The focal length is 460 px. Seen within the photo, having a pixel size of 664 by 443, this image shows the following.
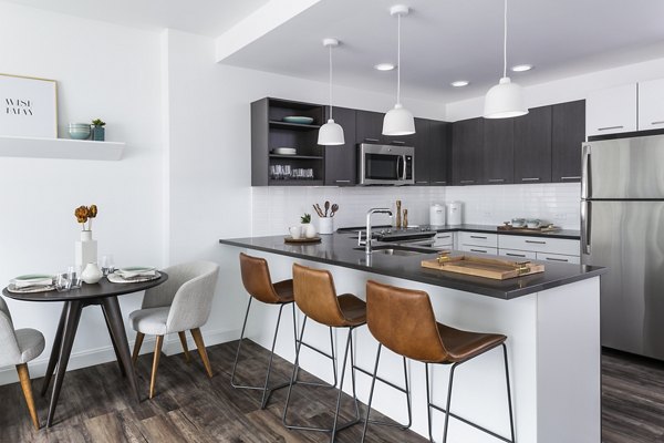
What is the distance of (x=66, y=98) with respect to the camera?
3480 mm

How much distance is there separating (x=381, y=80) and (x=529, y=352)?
3.46 m

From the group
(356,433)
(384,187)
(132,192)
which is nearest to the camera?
(356,433)

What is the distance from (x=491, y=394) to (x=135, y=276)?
2.33 metres

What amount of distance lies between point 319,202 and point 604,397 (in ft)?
9.82

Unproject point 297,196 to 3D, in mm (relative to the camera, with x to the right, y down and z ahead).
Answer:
(-353, -252, 4699)

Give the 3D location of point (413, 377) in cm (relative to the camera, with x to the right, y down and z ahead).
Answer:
(46, 89, 264)

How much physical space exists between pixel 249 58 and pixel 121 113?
114 cm

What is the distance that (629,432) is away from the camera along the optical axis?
8.56 ft

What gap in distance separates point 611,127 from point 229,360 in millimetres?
3757

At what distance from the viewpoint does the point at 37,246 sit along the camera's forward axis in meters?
3.40

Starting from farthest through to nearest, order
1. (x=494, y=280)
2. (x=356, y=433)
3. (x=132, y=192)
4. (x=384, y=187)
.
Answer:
(x=384, y=187), (x=132, y=192), (x=356, y=433), (x=494, y=280)

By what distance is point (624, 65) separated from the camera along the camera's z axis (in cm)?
441

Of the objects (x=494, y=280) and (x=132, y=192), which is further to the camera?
(x=132, y=192)

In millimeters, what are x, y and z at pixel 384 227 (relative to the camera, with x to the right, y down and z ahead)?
(615, 71, 5422)

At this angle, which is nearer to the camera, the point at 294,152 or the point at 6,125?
the point at 6,125

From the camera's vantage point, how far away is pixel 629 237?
148 inches

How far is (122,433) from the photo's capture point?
2623 mm

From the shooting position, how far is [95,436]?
2.59 metres

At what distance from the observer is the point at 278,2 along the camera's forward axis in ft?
10.5

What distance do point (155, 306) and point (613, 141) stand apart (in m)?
3.94

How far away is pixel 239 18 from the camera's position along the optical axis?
11.9 feet

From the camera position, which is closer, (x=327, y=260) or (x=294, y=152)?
(x=327, y=260)
